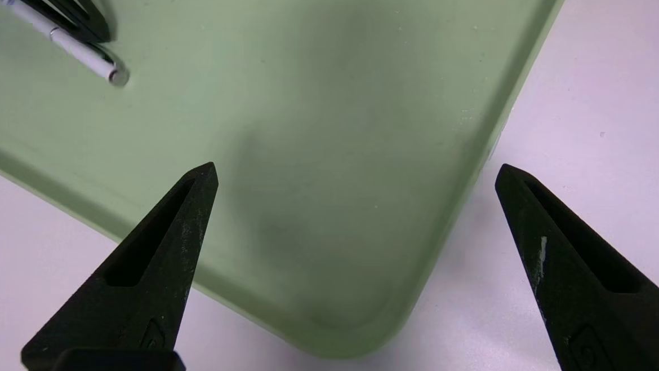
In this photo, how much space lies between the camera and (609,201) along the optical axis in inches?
6.08

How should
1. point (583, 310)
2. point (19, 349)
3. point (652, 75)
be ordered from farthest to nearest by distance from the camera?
point (19, 349), point (652, 75), point (583, 310)

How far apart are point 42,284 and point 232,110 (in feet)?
0.468

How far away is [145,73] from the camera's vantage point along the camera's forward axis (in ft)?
0.624

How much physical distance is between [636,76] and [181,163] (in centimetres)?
21.0

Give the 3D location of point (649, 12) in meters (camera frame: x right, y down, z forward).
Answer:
(0.135, -0.073, 0.157)

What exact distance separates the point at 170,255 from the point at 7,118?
0.199m

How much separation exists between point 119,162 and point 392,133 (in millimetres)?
141

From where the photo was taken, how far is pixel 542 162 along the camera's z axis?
0.159 meters

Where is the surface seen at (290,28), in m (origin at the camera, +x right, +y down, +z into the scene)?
(-0.019, -0.077, 0.179)

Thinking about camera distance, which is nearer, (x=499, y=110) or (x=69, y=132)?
(x=499, y=110)

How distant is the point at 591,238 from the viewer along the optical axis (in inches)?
3.25

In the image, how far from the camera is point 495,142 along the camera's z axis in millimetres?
162

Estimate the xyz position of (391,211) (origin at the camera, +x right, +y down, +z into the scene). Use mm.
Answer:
(28, 12, 166)

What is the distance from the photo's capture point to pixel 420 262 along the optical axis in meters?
0.162

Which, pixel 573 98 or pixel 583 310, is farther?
pixel 573 98

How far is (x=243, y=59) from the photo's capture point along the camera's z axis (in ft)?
0.597

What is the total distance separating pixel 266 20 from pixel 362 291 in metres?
0.139

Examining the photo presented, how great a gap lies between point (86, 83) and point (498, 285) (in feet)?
0.757

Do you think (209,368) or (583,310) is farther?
(209,368)

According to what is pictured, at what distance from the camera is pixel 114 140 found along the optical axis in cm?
19.1

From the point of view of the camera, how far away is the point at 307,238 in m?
0.171

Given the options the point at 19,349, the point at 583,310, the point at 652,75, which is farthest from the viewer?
the point at 19,349
